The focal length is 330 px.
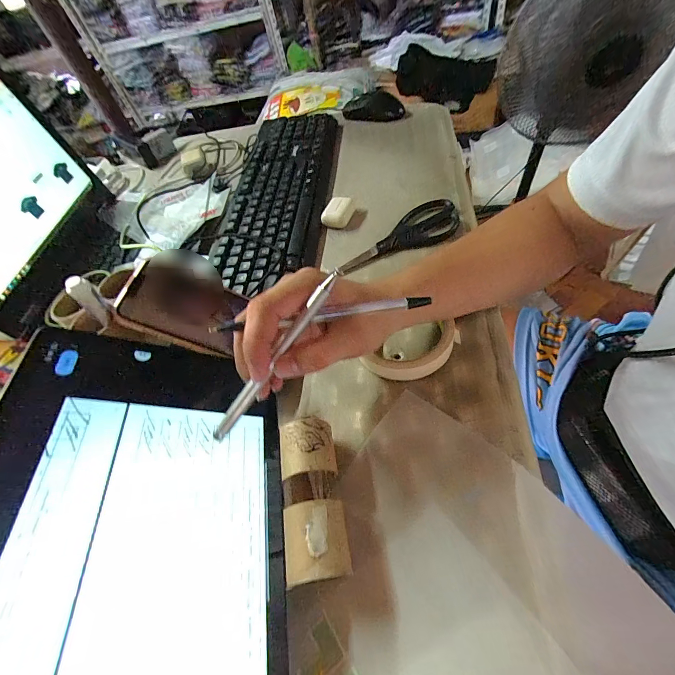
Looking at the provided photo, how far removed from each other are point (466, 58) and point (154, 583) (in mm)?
2646

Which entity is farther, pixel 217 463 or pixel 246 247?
pixel 246 247

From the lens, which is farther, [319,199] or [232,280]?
[319,199]

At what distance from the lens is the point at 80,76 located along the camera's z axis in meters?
0.65

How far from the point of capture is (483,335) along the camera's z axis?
0.31 meters

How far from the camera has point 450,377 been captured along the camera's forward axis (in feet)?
0.95

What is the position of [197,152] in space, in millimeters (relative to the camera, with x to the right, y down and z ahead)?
(-247, -326, 577)

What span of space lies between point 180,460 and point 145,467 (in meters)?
0.02

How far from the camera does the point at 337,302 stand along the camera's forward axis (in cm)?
21.0

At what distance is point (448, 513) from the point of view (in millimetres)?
232

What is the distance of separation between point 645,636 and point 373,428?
0.26 m

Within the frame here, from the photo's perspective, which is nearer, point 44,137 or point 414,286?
point 414,286

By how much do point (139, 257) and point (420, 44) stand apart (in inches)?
95.51

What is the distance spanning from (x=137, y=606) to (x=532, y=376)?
1.658 feet

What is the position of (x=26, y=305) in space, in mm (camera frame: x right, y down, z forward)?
(-414, -43, 434)

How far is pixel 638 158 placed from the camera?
234 millimetres

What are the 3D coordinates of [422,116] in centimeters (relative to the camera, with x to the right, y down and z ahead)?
(15.4, -39.9, 59.1)

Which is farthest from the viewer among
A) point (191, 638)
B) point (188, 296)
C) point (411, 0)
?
point (411, 0)

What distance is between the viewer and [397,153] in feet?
1.79

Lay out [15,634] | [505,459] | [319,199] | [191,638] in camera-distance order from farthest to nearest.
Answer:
[319,199], [505,459], [191,638], [15,634]

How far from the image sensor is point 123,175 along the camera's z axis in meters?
0.66

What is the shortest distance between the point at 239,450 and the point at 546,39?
2.62 meters

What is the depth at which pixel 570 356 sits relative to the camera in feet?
1.48
